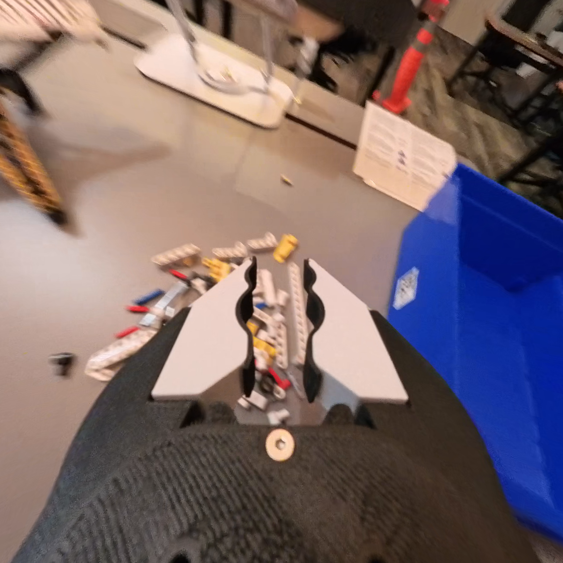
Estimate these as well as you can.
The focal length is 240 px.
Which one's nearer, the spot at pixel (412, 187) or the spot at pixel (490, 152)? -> spot at pixel (412, 187)
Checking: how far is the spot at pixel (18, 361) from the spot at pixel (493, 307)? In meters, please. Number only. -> 0.497
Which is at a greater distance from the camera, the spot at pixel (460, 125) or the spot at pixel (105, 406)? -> spot at pixel (460, 125)
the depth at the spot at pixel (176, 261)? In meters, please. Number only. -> 0.224
